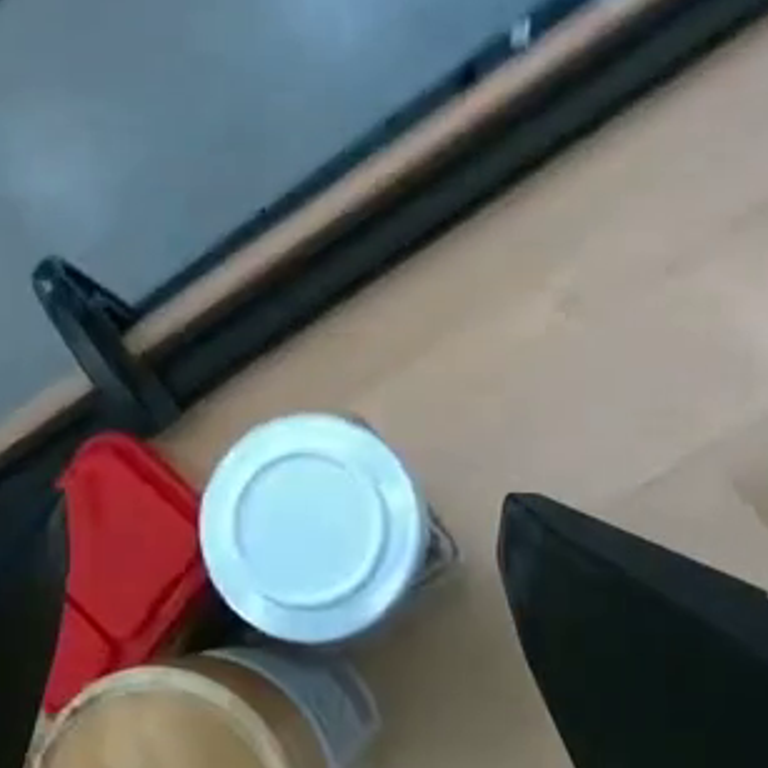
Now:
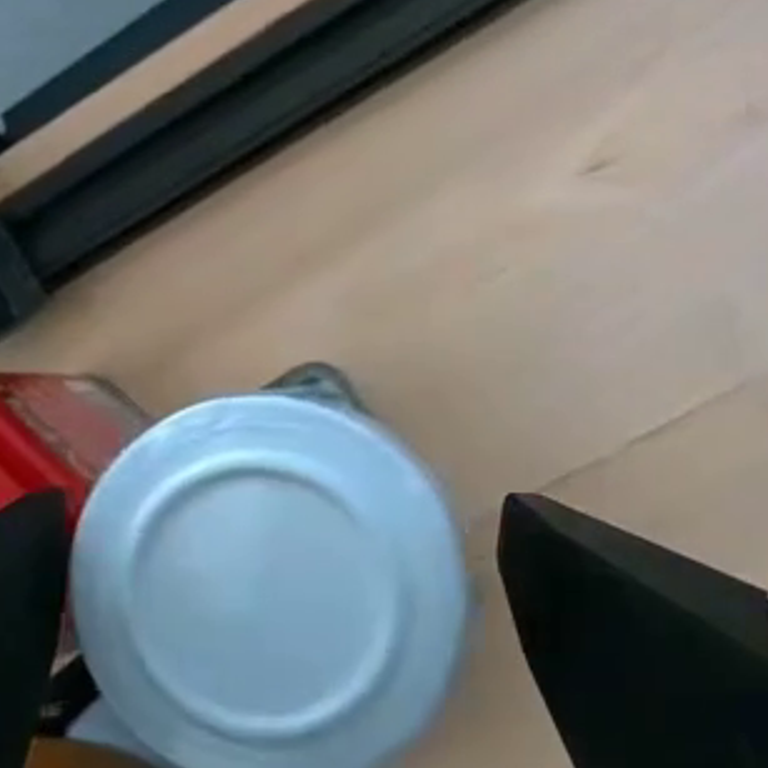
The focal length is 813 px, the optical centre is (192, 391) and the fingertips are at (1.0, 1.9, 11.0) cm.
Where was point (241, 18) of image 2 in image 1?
[306, 222]
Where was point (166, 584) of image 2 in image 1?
[251, 529]
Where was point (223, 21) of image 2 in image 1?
[294, 225]
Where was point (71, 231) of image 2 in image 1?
[192, 370]
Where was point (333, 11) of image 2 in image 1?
[366, 214]
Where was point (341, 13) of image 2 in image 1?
[370, 215]
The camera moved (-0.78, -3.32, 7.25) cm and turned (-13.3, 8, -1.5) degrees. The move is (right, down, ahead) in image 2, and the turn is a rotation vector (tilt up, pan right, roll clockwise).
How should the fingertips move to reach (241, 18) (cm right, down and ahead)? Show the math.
In image 1: (306, 222)
Lens distortion: small
Without the rotation = (306, 222) rotated by (13.3, -8, 1.5) degrees = (203, 16)
Disparity in x = 203 - 241 = -38 px
Pixels from centre = 203 - 192 = 11 px
Depth = (focal length · move right - pixels from centre · move ahead) / disparity = (813 · (-0.78) - 11 · 7.25) / (-38) = (-634.14 - 79.75) / (-38) = -713.89 / (-38) = 18.8 cm
Right of the camera = (x - centre x) · depth / focal length = (241 - 192) · 18.8 / 813 = 1.1 cm
Down from the camera = (y - centre y) · depth / focal length = (18 - 391) · 18.8 / 813 = -8.6 cm
Offset = (right, down, depth) - fingertips = (1.1, -8.6, 18.8) - (1.0, 1.9, 11.0) = (0.1, -10.5, 7.8) cm
Between the fingers? no
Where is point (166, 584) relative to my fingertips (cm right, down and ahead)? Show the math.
In image 1: (251, 529)
Lens distortion: small
Without the rotation = (251, 529) rotated by (13.3, -8, 1.5) degrees = (136, 339)
Disparity in y = 339 - 584 = -245 px
Pixels from centre = 339 - 391 = -52 px
Depth = (focal length · move down - pixels from centre · move ahead) / disparity = (813 · (-3.32) - (-52) · 7.25) / (-245) = (-2699.16 - (-377)) / (-245) = -2322.16 / (-245) = 9.5 cm
Right of the camera = (x - centre x) · depth / focal length = (166 - 192) · 9.5 / 813 = -0.3 cm
Down from the camera = (y - centre y) · depth / focal length = (584 - 391) · 9.5 / 813 = 2.3 cm
Offset = (right, down, depth) - fingertips = (-0.3, 2.3, 9.5) - (1.0, 1.9, 11.0) = (-1.3, 0.4, -1.5) cm
Between the fingers? yes
